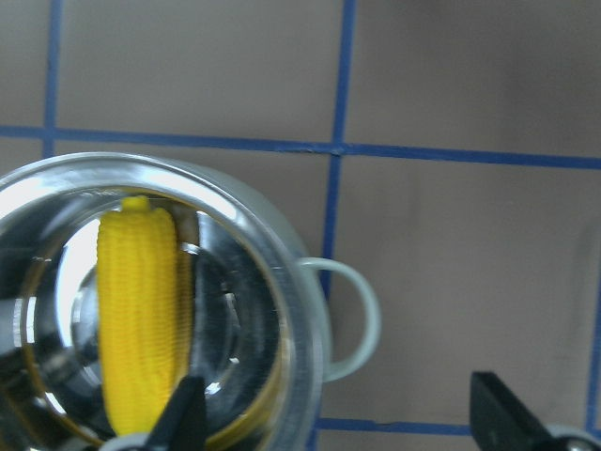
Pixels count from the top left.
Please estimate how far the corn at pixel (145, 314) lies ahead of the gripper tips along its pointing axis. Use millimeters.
124 mm.
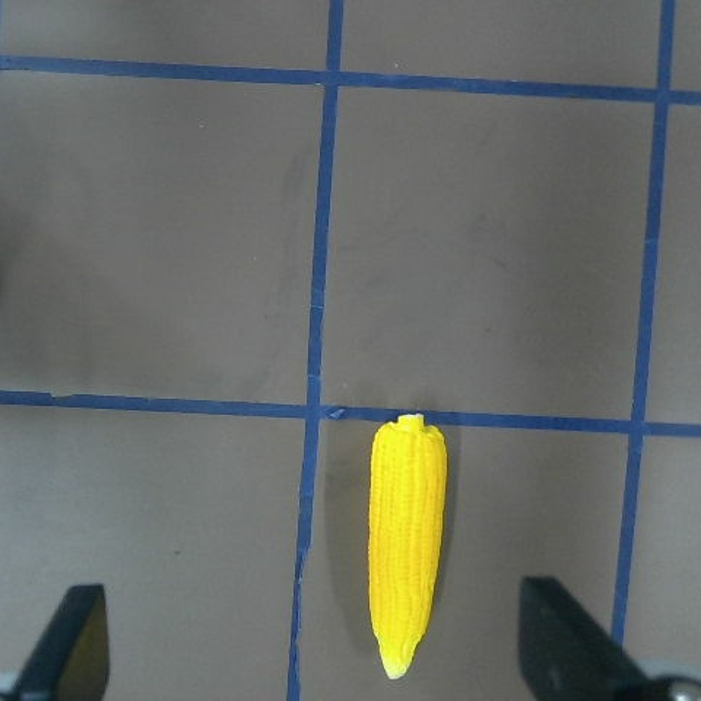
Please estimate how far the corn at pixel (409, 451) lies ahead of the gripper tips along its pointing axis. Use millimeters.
286 mm.
